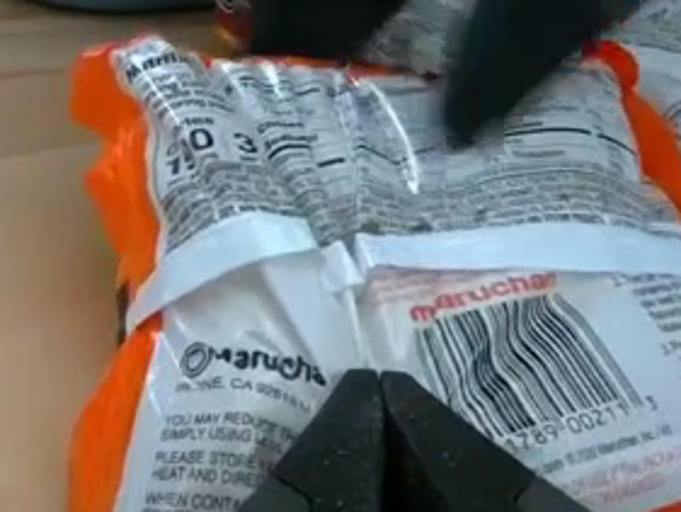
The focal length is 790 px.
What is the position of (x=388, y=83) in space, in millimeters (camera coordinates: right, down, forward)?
(10, -36, 167)

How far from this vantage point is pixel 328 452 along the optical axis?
0.079 meters

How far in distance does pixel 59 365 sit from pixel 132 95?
0.186 feet

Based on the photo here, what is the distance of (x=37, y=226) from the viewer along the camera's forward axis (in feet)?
0.642

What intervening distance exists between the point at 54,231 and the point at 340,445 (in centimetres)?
13.9

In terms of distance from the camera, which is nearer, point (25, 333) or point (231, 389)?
point (231, 389)

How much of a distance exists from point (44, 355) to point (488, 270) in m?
0.091

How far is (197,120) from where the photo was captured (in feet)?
0.479

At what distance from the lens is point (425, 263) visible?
0.137m

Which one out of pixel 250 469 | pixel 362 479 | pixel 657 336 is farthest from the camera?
pixel 657 336

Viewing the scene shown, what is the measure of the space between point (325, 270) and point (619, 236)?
59 millimetres

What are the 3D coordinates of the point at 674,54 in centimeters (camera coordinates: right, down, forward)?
(10.1, -6.1, 24.4)

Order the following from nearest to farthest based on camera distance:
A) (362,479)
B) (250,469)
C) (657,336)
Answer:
(362,479) < (250,469) < (657,336)

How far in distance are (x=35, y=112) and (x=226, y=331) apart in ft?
0.518

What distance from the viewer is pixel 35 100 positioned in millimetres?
253

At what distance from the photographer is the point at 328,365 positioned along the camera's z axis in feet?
0.400

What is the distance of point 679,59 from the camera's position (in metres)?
0.241

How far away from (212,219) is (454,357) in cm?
4.7

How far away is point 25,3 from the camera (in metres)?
0.326

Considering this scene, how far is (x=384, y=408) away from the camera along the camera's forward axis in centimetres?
9.4

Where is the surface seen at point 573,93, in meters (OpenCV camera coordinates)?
(0.051, -0.036, 0.176)

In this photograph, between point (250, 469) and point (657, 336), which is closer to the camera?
point (250, 469)
